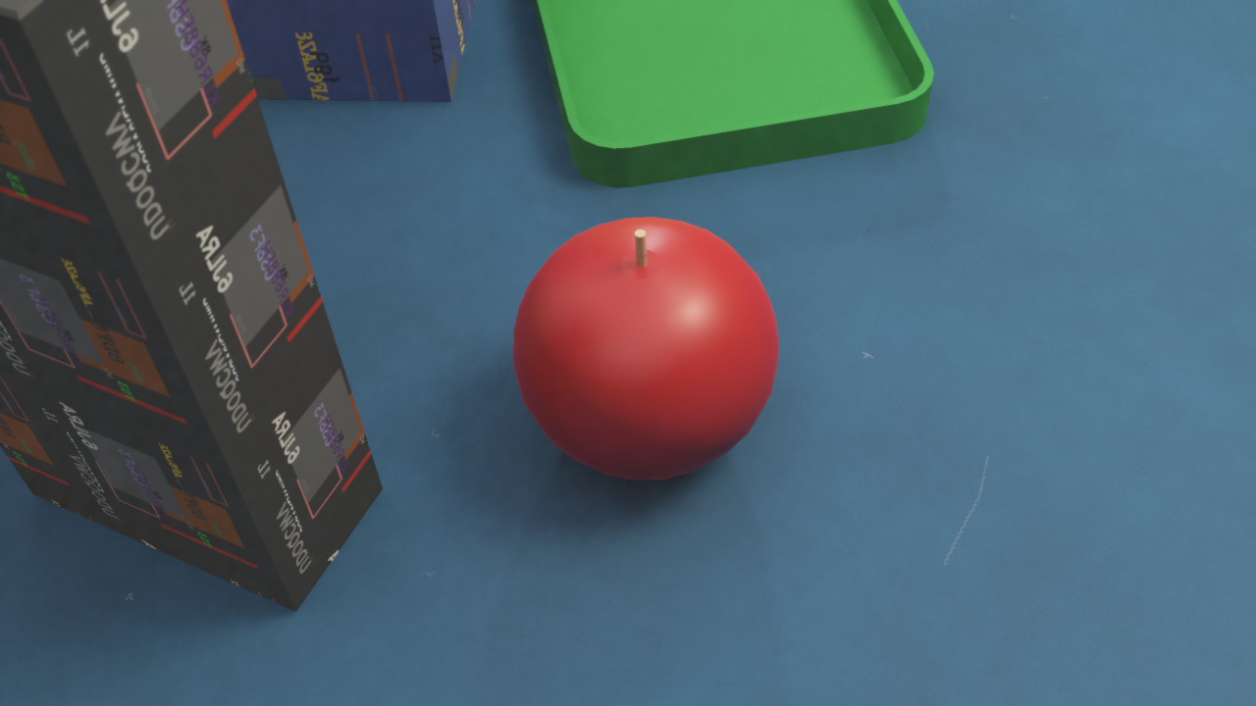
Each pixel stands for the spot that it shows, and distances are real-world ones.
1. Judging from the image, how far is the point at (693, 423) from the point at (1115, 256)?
6.2in
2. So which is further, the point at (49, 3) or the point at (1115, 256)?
the point at (1115, 256)
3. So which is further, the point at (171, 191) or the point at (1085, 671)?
the point at (1085, 671)
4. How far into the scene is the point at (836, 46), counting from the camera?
17.9in
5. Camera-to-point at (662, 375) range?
12.0in
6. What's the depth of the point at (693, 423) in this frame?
12.3in
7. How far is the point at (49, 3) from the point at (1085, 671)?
10.0in
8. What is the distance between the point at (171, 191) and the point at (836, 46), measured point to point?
10.8in
